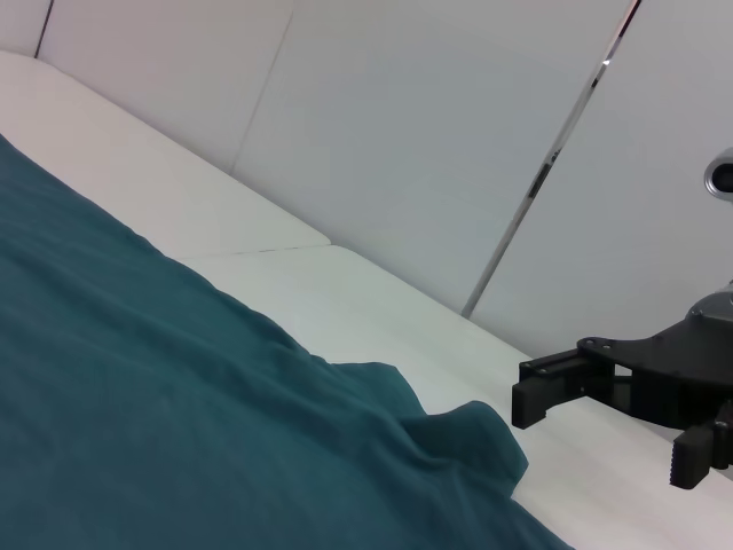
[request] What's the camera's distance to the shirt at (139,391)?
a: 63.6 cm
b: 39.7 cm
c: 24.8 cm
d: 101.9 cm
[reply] b: 39.7 cm
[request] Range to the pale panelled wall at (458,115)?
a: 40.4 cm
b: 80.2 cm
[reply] b: 80.2 cm
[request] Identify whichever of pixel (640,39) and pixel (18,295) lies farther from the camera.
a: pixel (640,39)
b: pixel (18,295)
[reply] a: pixel (640,39)
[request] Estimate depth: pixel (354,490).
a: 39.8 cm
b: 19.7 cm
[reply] a: 39.8 cm
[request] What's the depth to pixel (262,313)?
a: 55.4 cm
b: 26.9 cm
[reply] a: 55.4 cm
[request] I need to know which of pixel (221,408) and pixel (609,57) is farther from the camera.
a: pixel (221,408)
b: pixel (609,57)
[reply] b: pixel (609,57)
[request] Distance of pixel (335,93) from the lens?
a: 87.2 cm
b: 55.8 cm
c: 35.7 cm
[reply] a: 87.2 cm
